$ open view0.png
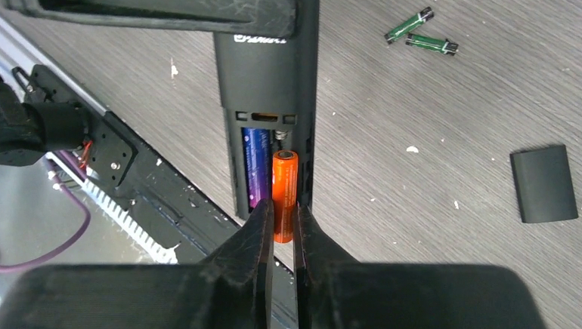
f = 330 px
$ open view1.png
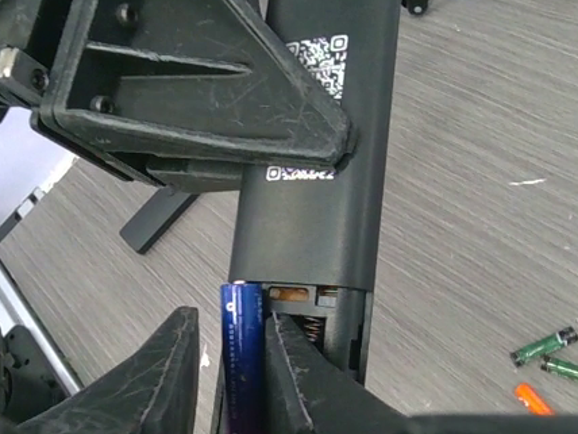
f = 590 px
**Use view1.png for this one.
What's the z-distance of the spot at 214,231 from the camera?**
0.550 m

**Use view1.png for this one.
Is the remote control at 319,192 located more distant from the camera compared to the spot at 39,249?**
no

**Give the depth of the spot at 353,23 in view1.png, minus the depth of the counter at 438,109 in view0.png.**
-0.137 m

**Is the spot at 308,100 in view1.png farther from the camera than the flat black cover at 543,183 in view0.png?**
no

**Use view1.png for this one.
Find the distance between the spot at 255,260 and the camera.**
0.147 m

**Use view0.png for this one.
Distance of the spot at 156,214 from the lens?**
0.430 m

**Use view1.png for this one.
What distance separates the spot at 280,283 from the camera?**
0.143 m

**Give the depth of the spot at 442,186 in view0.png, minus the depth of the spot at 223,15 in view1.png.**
0.138 m

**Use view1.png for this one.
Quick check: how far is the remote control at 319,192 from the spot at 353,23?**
0.047 m

